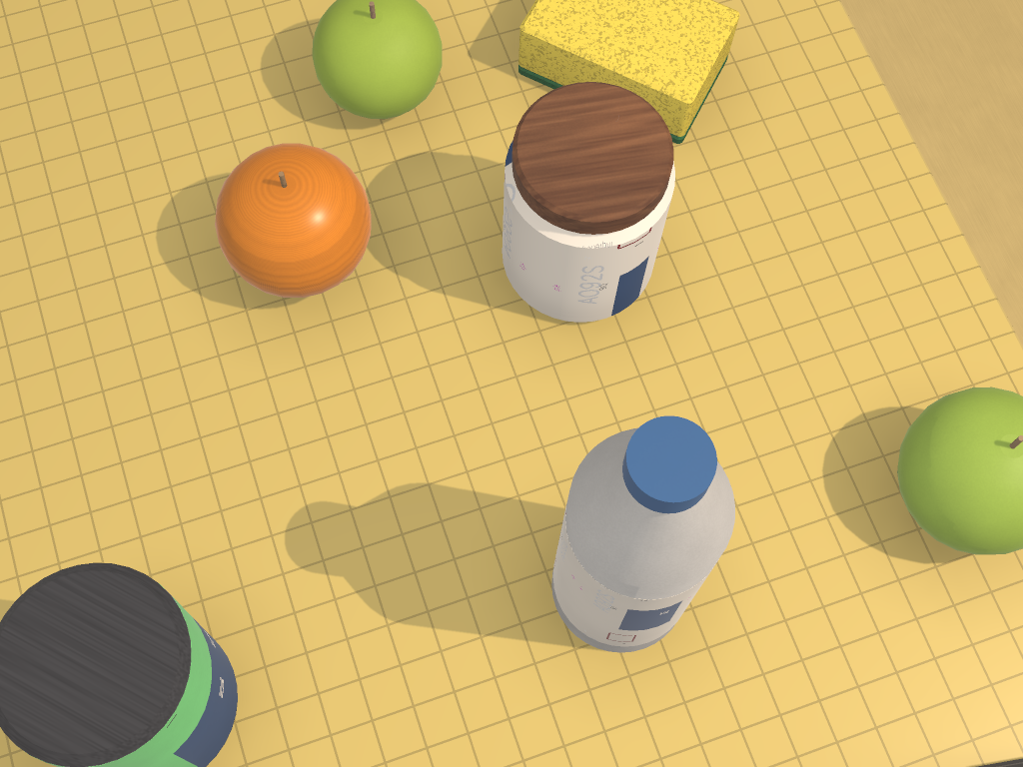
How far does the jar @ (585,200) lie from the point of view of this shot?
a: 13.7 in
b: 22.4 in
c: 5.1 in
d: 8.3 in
b: 22.4 in
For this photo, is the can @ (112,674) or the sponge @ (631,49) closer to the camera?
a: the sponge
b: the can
b: the can
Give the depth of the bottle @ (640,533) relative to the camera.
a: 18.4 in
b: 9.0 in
a: 18.4 in
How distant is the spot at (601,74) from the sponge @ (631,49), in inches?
0.7 in.
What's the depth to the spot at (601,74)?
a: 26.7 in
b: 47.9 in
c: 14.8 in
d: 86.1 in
a: 26.7 in
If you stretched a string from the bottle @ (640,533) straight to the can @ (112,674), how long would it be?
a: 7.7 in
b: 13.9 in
a: 7.7 in
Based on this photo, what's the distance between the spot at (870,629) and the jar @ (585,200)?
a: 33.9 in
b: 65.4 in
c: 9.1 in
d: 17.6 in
c: 9.1 in
